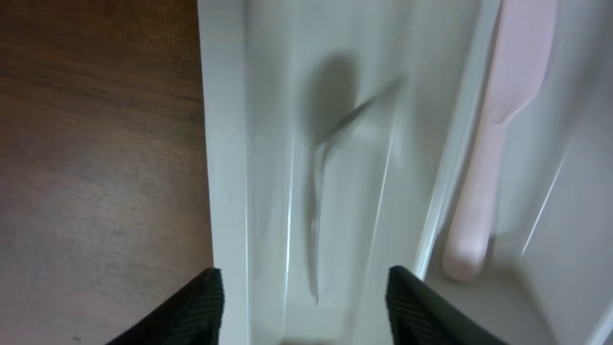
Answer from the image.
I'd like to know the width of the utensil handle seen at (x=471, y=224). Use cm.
1.9 cm
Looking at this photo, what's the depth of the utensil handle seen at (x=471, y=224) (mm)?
171 mm
